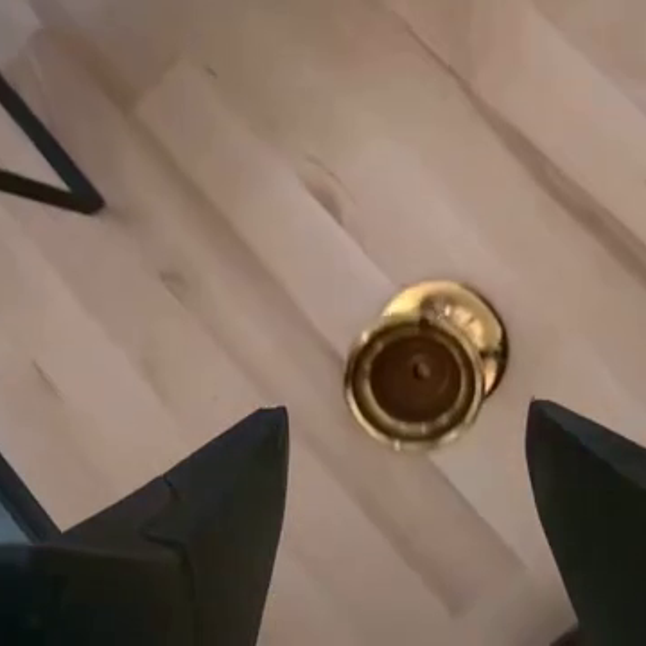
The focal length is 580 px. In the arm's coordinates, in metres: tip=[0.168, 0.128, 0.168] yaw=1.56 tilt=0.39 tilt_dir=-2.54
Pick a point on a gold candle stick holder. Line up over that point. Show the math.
Gold candle stick holder: at (420, 365)
Spot straight below the gripper: (466, 351)
Offset right in the image ≈ -0.022 m
Offset up in the image ≈ -0.007 m
Image right, in the arm's axes = (cos(yaw), sin(yaw)) = (cos(1.56), sin(1.56)) = (0.011, 1.000)
Image up, in the arm's axes = (-sin(yaw), cos(yaw)) = (-1.000, 0.011)
Move = offset right * image right + offset up * image up = -0.022 * (0.011, 1.000) + (-0.007) * (-1.000, 0.011) = (0.007, -0.022) m
Goal = tip + move = (0.168, 0.128) + (0.007, -0.022) = (0.175, 0.106) m
Distance to move = sqrt(0.007^2 + (-0.022)^2) = 0.023 m
Lined up before moving (within 0.02 m)? 0.023 >= 0.02, so no
